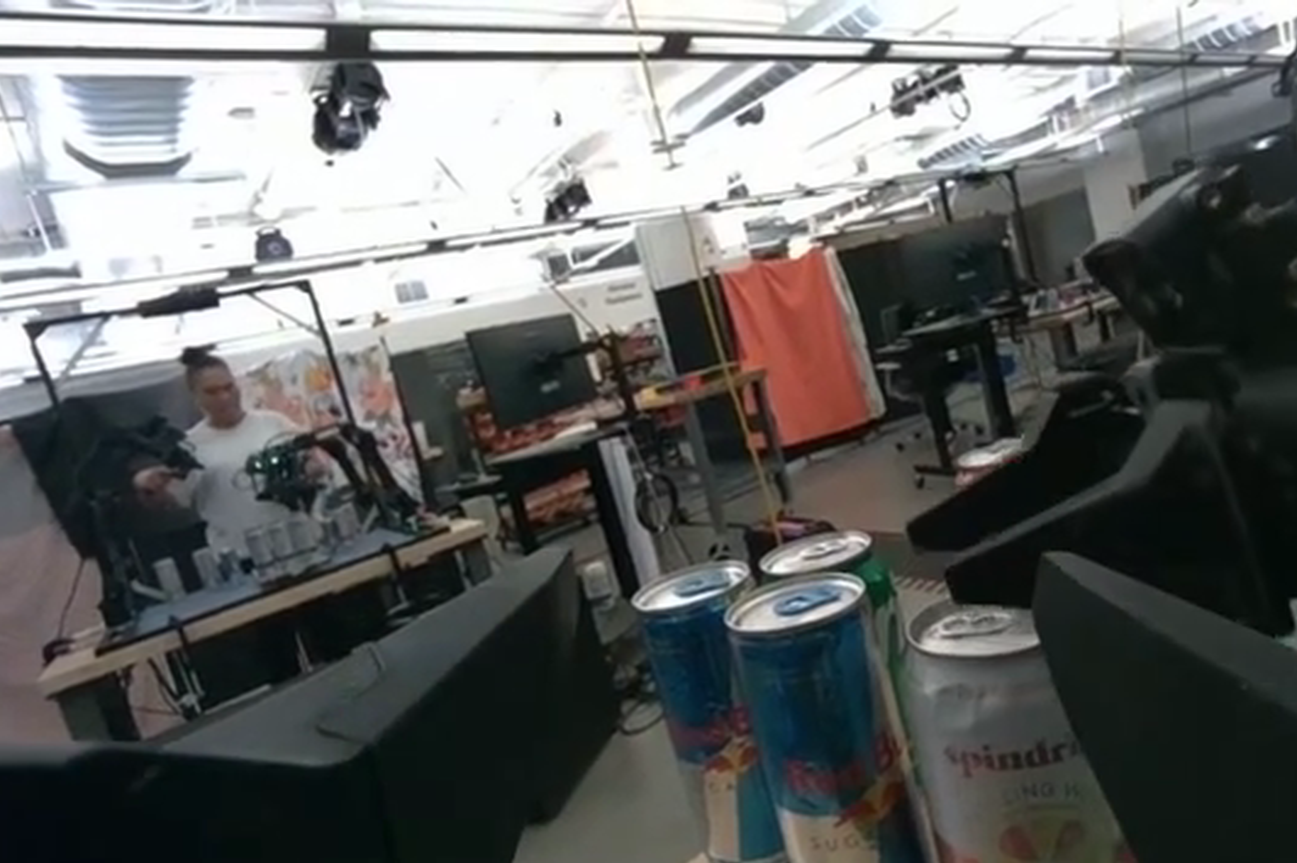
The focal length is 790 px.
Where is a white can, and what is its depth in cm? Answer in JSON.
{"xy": [1017, 808], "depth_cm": 22.5}
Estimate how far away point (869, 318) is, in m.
5.351
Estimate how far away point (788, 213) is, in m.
5.235
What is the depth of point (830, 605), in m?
0.275
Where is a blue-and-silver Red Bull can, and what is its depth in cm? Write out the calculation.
Position in the image: (803, 642)
Opposite edges: (760, 749), (889, 720)
Apparent span = √((889 - 760)² + (749 - 720)²) = 132 px
Real span ≈ 4.6 cm
Distance = focal length · real span / apparent span = 790 · 4.6 / 132 = 27.5 cm
